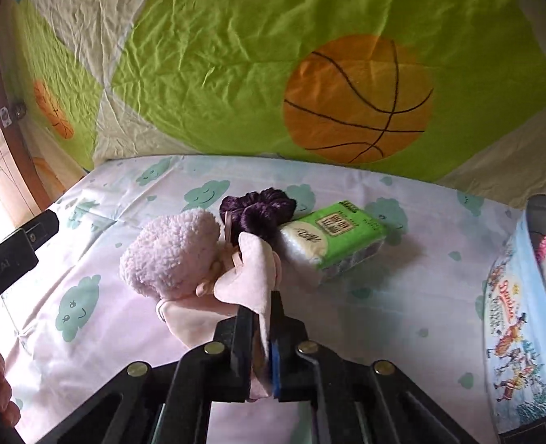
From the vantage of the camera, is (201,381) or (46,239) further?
(46,239)

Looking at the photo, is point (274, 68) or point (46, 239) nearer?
point (46, 239)

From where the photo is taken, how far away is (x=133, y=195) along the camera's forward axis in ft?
0.93

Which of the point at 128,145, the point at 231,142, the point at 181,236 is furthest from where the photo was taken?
the point at 128,145

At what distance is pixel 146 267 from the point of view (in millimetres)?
132

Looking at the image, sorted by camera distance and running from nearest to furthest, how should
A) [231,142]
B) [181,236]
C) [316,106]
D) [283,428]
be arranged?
[283,428] → [181,236] → [316,106] → [231,142]

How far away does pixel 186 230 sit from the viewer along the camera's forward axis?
0.15 m

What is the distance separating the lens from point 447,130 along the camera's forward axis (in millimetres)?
195

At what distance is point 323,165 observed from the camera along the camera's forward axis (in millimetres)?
282

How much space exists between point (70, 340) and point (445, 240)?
0.33 metres

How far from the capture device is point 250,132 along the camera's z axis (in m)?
0.27

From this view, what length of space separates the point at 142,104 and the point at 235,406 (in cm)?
33.3

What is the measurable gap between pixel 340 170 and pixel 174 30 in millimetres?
241

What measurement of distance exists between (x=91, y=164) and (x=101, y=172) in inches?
4.44

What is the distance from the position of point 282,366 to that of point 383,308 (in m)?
0.10

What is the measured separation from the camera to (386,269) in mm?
172

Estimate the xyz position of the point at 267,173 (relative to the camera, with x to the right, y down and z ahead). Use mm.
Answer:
(-6, -57, 287)

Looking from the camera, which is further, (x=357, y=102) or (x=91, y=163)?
(x=91, y=163)

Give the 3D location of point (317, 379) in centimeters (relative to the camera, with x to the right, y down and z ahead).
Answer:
(1.4, 4.7, 6.3)

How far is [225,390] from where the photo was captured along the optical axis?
0.203ft

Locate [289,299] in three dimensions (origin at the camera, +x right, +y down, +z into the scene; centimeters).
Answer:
(1.1, 5.1, 16.0)

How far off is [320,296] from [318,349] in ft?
0.28

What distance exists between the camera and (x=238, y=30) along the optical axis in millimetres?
176
